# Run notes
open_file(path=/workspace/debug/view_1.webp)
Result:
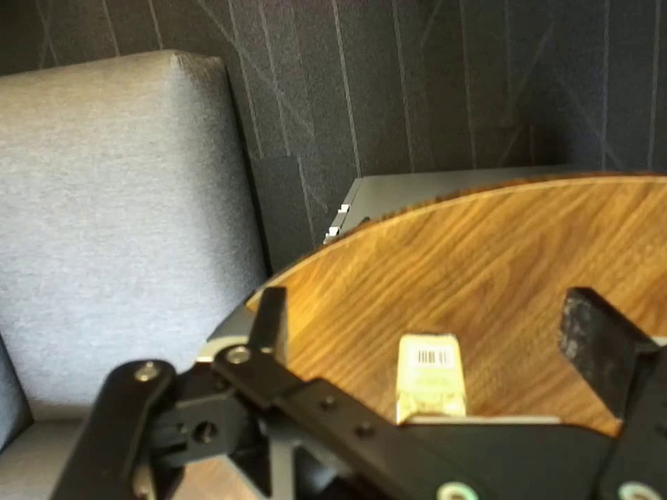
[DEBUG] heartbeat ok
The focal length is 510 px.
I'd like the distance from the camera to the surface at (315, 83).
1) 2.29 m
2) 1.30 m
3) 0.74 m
2
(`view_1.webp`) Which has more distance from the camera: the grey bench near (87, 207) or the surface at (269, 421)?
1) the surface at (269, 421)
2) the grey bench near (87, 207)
2
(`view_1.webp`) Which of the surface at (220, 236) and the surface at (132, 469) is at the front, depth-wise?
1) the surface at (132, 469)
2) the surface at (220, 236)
1
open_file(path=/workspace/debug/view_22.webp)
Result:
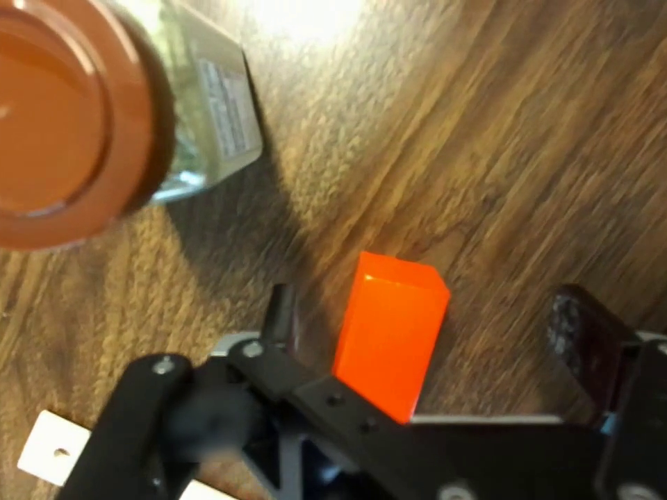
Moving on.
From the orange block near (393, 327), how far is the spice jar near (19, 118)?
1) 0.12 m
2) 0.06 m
1
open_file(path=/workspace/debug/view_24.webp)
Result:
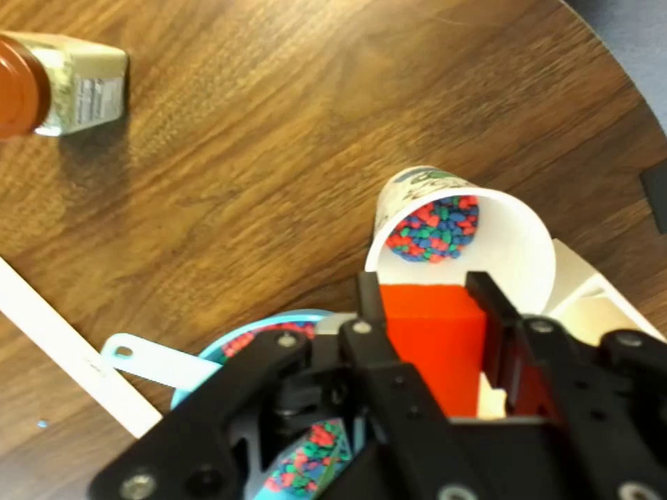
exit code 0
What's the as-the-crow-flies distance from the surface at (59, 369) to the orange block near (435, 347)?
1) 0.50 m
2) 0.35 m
2
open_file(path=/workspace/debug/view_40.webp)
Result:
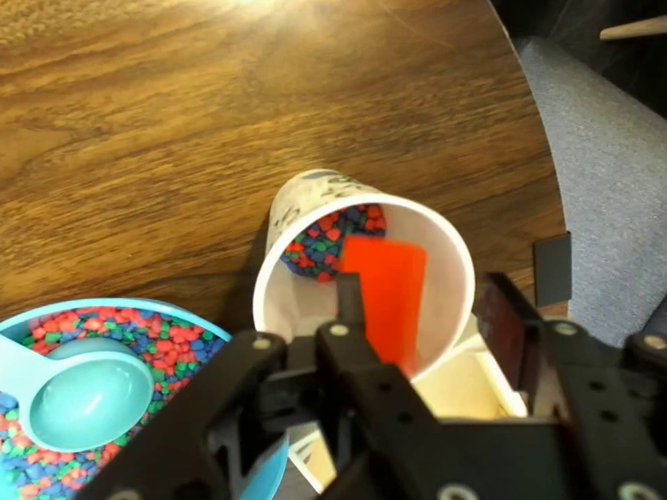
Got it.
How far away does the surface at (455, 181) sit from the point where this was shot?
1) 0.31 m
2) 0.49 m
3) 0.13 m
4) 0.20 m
1
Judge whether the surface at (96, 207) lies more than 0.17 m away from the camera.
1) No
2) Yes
2
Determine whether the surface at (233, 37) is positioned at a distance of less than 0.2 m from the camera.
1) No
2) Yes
1
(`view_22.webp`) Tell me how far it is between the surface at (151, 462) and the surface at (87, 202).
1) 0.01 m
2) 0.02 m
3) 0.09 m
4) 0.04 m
4
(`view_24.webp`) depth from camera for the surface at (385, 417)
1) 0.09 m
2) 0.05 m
1
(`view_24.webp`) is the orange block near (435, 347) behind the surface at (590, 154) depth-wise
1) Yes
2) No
2
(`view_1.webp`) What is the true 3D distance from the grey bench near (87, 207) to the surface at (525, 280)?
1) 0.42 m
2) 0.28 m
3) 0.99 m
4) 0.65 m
3
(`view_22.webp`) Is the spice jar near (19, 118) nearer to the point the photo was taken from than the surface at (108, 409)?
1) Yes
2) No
1
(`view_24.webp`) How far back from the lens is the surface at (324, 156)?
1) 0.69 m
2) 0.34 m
2
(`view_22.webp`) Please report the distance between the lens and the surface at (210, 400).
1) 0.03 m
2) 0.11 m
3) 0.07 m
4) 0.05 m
2
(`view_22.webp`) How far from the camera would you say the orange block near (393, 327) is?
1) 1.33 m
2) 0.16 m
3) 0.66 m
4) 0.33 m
2
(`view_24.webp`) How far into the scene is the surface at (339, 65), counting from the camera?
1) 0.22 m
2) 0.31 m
2
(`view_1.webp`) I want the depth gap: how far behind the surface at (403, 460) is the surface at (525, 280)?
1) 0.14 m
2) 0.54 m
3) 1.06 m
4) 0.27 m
4
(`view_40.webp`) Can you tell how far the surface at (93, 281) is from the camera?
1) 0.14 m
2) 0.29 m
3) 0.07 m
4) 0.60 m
2
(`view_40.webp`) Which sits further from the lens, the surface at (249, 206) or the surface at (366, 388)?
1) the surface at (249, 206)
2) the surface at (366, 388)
1
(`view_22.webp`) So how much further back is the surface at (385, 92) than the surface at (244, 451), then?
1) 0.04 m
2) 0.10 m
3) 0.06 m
3
